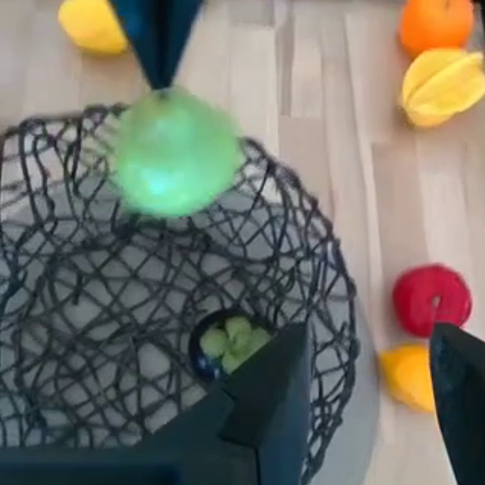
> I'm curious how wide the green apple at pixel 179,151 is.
2.8 in
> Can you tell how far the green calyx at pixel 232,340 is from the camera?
14.3 in
